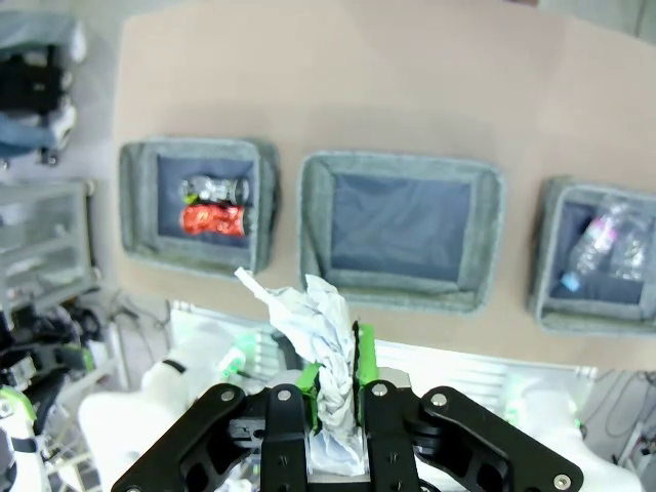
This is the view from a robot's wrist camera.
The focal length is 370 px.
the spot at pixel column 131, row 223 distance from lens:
66.0 cm
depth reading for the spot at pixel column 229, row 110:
60.8 cm
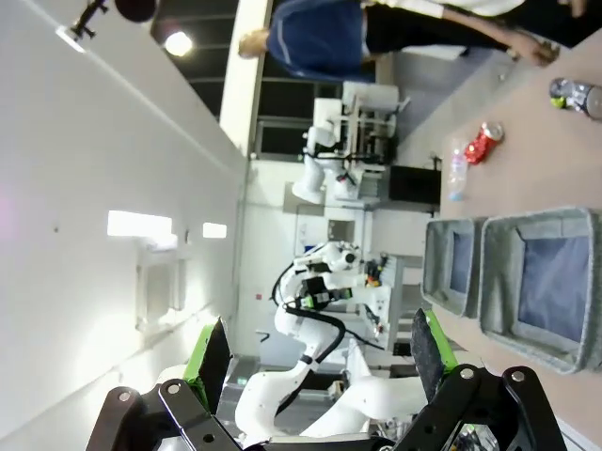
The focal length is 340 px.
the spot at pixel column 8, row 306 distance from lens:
121.4 cm
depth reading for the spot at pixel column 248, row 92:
651.2 cm
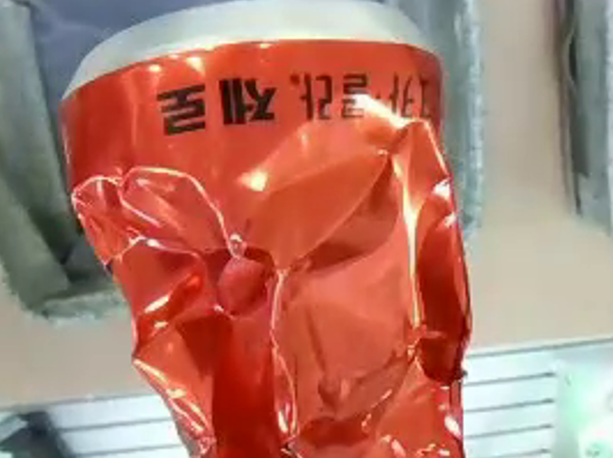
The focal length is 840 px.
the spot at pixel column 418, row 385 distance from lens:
9.6 cm
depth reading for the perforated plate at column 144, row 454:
76.3 cm
